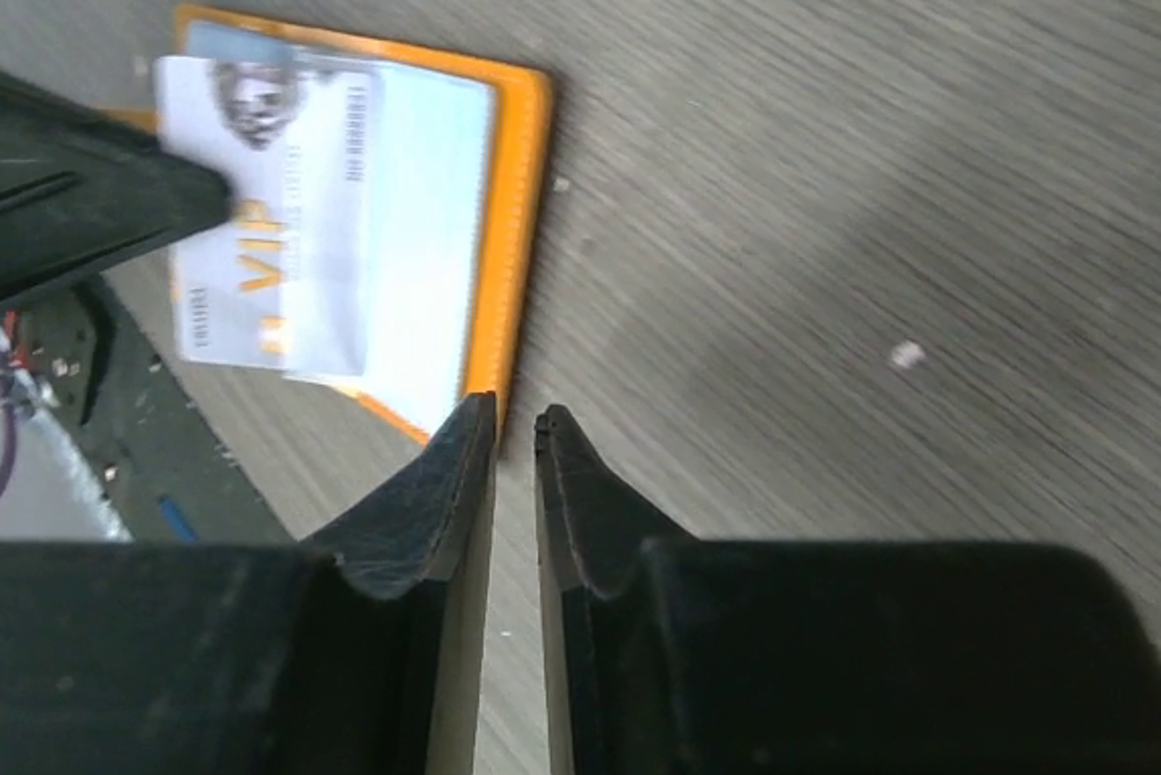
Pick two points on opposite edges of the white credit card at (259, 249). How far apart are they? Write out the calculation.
Actual span: about 8.5 cm
Edge pixels: (256, 364), (265, 65)
Apparent span = sqrt((265 - 256)^2 + (364 - 65)^2) = 299 px
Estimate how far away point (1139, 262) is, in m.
0.12
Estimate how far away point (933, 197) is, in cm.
13.1
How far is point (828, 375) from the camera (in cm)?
14.8
